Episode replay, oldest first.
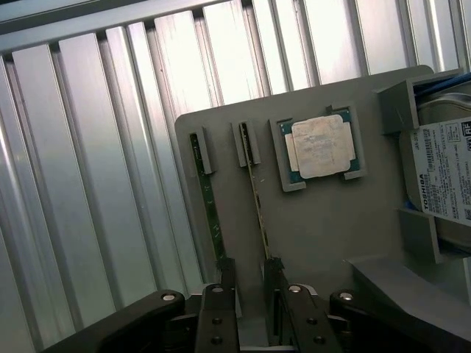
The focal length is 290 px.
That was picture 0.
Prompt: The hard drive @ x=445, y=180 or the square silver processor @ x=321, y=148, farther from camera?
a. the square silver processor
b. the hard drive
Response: a. the square silver processor

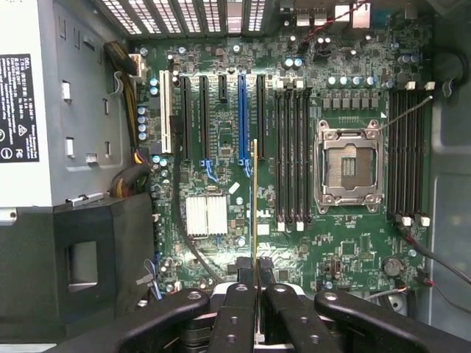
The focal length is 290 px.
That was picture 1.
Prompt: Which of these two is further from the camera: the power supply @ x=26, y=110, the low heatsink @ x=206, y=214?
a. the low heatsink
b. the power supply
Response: a. the low heatsink

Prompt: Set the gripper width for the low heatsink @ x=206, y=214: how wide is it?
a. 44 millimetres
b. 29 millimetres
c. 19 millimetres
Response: a. 44 millimetres

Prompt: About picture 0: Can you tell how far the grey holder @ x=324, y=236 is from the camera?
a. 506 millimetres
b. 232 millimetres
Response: b. 232 millimetres

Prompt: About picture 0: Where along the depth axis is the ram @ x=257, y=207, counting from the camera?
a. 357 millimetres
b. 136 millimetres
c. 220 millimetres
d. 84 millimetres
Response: c. 220 millimetres

